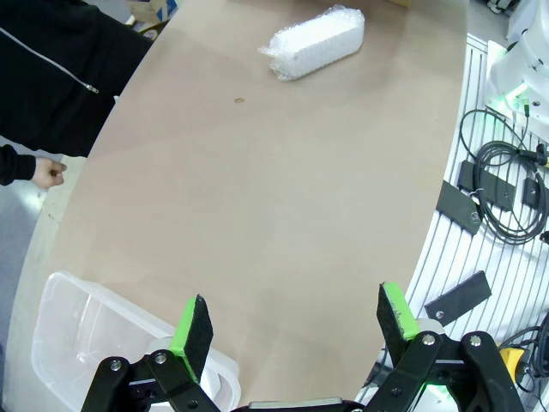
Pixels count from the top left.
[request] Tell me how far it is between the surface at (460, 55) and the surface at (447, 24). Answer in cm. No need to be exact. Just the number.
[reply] 8
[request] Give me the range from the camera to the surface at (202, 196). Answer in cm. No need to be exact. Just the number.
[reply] 48
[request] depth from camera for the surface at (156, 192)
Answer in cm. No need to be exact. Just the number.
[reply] 48
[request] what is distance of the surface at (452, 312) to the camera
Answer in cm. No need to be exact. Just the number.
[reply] 52
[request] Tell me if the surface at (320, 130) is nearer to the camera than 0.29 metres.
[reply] no
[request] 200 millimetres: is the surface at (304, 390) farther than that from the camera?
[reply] yes
